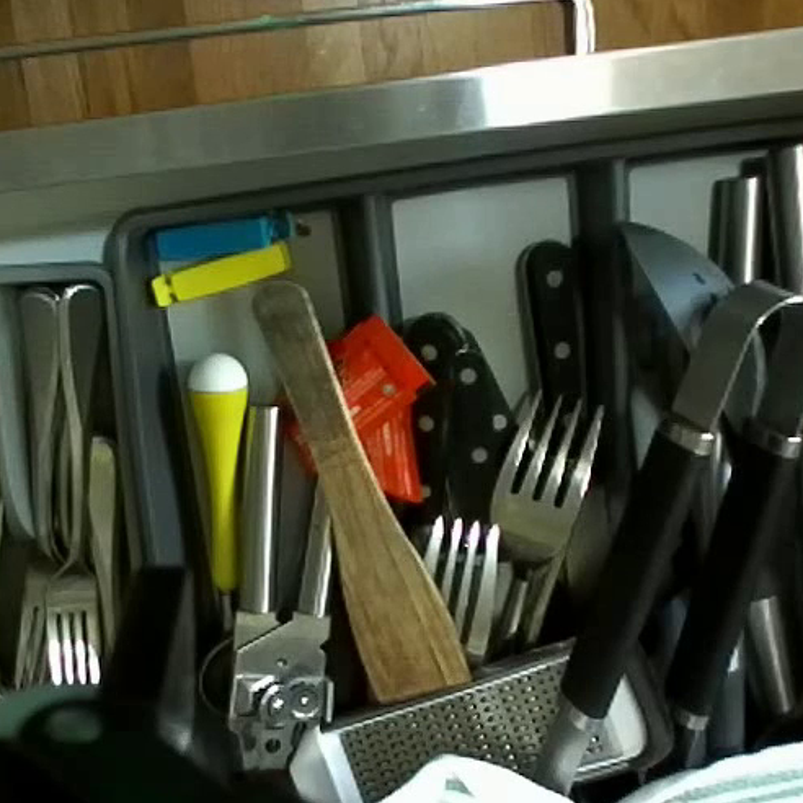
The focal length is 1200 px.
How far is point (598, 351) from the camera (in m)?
0.546
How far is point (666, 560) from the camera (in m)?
0.493
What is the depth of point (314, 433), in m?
0.549
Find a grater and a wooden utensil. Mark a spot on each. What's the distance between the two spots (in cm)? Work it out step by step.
Grater: pixel (479, 722), depth ≈ 57.2 cm
Wooden utensil: pixel (407, 635), depth ≈ 56.2 cm
Offset in the image plane ≈ 5.5 cm
Depth offset = 57.2 - 56.2 = 1.0 cm
Total distance = sqrt(offset in the image plane^2 + depth offset^2) = sqrt(5.5^2 + 1.0^2) = 5.6 cm
